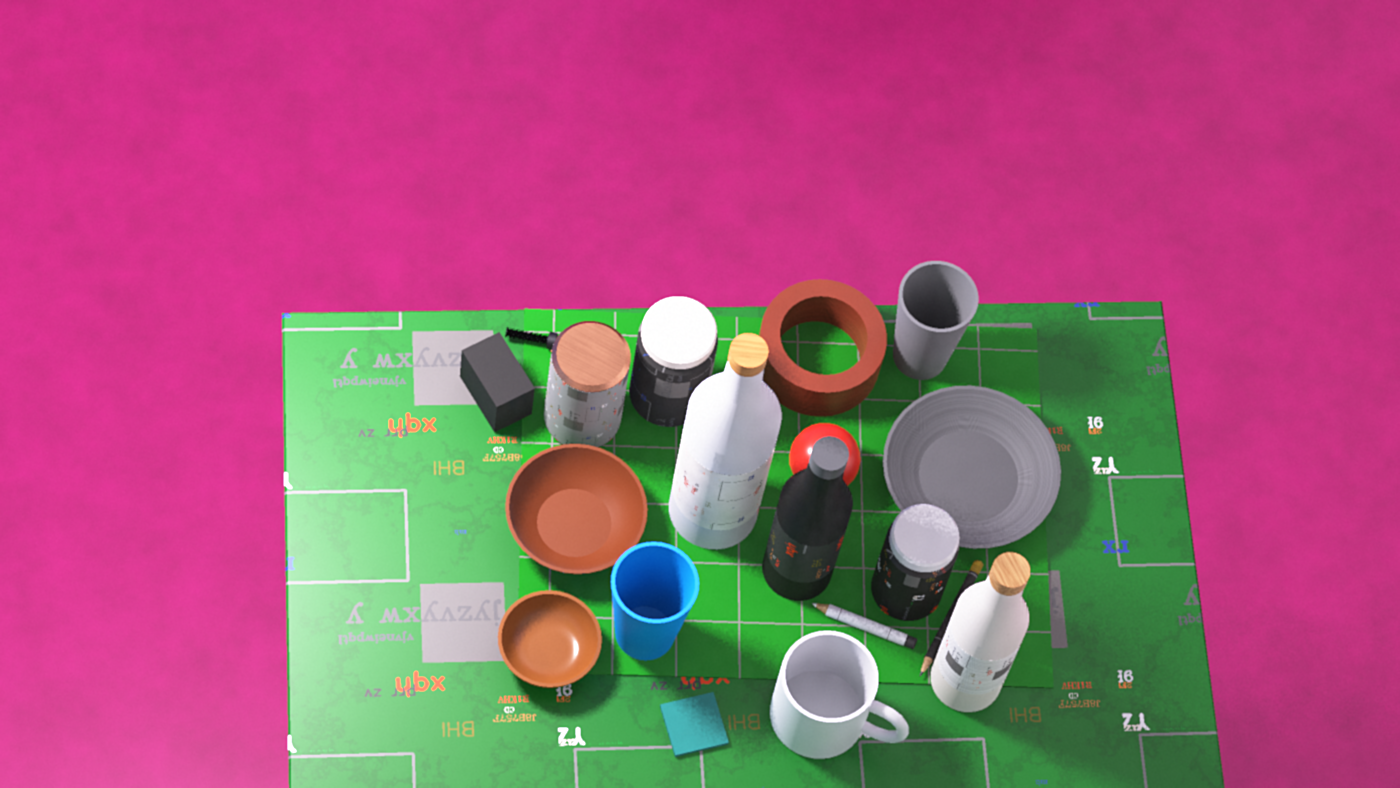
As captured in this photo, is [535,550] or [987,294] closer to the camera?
[535,550]

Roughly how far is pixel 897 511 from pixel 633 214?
119.5 centimetres

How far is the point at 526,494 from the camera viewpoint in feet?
10.385

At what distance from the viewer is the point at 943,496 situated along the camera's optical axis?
10.540ft

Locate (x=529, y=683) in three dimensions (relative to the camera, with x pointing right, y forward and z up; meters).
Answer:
(-0.140, 3.083, -0.238)

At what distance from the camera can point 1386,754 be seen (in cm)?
412.4

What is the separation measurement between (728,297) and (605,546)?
1167 mm

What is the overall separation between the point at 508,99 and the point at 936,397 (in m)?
1.279

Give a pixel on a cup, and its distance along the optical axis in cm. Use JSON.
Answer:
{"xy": [932, 317], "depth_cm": 325.8}

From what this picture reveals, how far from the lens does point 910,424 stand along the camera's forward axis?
3224 millimetres

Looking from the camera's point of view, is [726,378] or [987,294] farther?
[987,294]

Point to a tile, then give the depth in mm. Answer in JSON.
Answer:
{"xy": [694, 724], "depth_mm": 3102}

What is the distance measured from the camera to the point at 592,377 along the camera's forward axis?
3.100 meters

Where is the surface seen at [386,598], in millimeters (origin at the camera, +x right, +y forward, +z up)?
(-262, 3132, -171)

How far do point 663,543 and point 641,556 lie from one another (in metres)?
0.024

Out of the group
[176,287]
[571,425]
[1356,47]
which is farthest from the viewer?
[1356,47]

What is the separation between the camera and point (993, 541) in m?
3.178

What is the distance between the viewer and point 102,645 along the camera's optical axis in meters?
4.044

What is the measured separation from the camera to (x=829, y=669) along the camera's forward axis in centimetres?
312.5
